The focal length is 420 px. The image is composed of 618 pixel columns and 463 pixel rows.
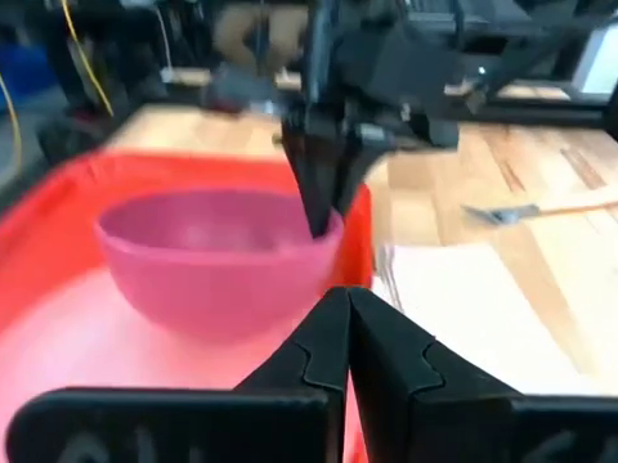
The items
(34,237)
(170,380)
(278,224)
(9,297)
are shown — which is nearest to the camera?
(170,380)

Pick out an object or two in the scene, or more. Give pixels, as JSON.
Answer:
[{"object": "bowl", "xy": [214, 257]}]

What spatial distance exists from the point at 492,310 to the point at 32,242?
1.397 feet

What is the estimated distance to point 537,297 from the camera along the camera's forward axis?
1.177ft

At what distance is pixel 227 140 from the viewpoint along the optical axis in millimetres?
586

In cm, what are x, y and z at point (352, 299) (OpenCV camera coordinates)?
(1.0, 1.6, 9.6)

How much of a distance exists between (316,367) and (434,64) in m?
0.215

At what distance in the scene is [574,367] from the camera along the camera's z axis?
0.304 meters

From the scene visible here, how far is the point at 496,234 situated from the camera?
0.427 metres

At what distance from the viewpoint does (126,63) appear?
251.7 cm

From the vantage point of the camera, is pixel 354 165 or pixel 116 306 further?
pixel 116 306

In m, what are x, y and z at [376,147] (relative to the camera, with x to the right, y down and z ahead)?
(0.046, -0.057, 0.286)

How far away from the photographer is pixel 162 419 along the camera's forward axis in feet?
0.116

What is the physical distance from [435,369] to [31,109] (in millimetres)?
3500

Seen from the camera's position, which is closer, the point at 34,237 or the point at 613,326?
the point at 613,326

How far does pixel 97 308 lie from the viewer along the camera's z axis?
319 millimetres

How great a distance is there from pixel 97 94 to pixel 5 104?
3.035ft

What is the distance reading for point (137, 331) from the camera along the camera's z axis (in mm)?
311
